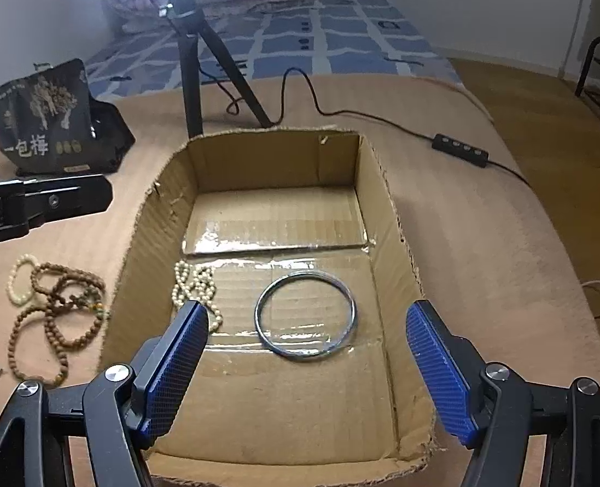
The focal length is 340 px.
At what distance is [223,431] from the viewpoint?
17.9 centimetres

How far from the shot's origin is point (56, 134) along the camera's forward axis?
1.068 ft

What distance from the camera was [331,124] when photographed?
395 mm

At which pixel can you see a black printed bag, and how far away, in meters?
(46, 121), 0.318 meters

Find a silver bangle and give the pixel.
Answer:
(306, 315)

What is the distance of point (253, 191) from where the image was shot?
0.312 meters

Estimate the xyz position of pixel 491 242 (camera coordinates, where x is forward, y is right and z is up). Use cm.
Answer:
(26.7, 17.1, -0.2)

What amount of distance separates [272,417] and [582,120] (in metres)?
1.634

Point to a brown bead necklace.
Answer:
(60, 323)

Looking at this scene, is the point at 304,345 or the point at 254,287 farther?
the point at 254,287

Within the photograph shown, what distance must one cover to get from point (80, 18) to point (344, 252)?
1.088 metres

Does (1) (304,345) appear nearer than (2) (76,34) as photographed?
Yes

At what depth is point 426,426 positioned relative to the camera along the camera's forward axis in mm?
132

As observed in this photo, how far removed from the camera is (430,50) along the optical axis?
611mm

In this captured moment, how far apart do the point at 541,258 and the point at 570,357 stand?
0.099m

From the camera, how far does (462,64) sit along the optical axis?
1.320 meters

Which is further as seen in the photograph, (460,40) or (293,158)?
(460,40)

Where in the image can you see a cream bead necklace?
[197,285]

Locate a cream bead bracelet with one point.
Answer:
(20, 280)

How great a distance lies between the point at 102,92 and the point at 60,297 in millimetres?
508

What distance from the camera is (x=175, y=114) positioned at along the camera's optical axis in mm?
436

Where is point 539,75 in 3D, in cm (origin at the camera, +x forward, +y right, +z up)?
(129.7, 128.5, 87.1)

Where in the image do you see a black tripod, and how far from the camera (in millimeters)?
(191, 94), 305 millimeters
